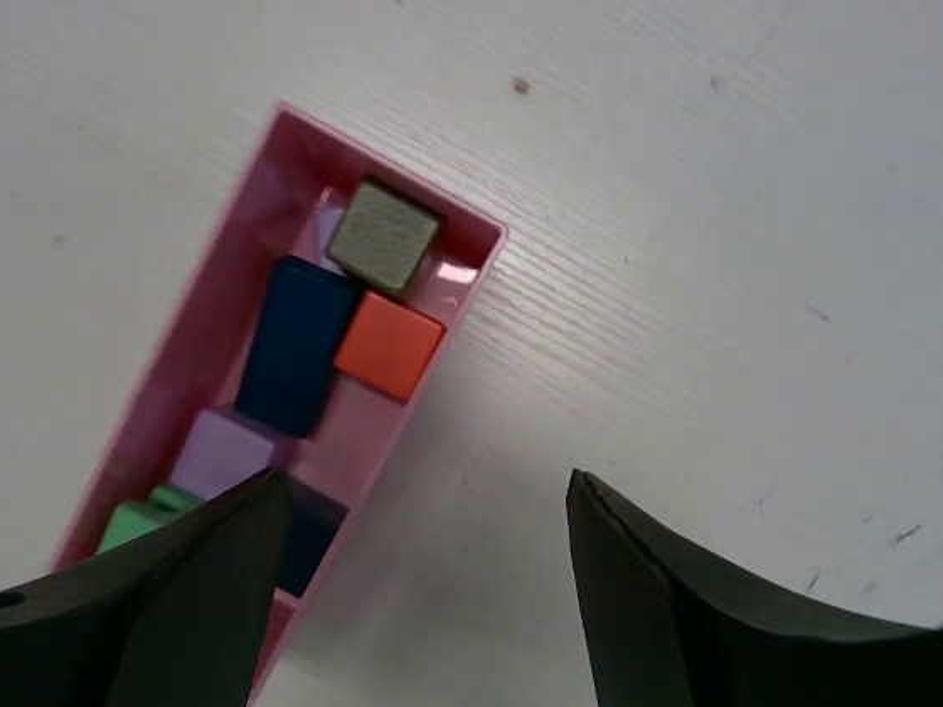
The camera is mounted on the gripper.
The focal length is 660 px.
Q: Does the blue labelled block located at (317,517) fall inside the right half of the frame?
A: no
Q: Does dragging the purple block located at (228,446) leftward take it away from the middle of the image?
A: yes
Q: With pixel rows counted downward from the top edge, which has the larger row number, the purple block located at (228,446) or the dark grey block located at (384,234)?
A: the purple block
